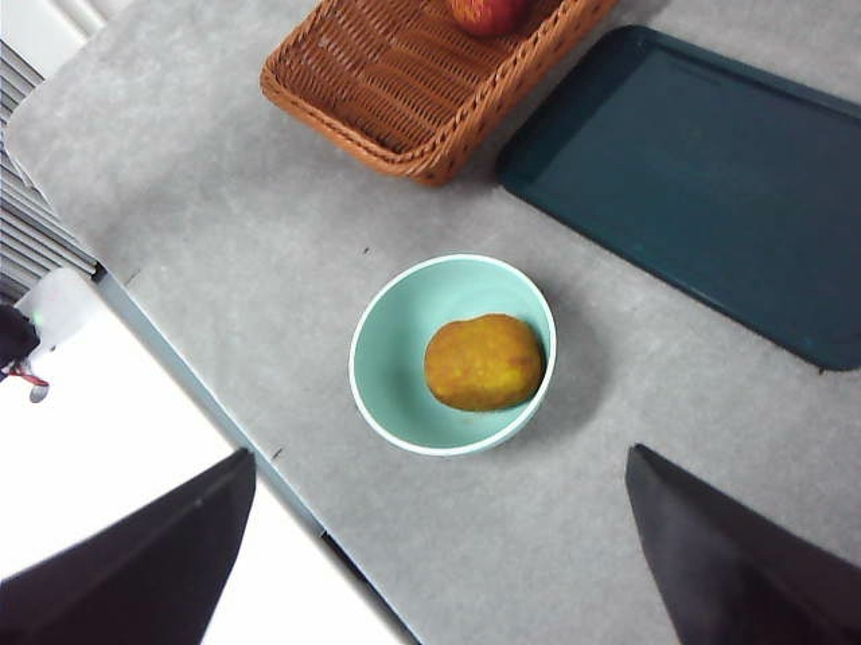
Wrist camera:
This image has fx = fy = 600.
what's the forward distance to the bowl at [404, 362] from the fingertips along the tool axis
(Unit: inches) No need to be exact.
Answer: 10in more.
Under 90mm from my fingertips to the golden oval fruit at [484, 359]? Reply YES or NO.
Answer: NO
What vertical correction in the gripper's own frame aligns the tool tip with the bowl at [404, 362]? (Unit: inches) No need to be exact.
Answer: The TCP, moving up or down in the gripper's frame to center on the bowl at [404, 362], needs to go 4in down.
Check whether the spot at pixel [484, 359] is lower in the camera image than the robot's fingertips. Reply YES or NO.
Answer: NO.
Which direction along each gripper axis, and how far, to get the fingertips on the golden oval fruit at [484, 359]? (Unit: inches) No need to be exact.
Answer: Move 1in to the right, 3in down and 8in forward.
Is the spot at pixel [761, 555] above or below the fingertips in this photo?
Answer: In the photo, the spot at pixel [761, 555] is below the fingertips.
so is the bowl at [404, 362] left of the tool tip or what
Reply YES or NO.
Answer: YES
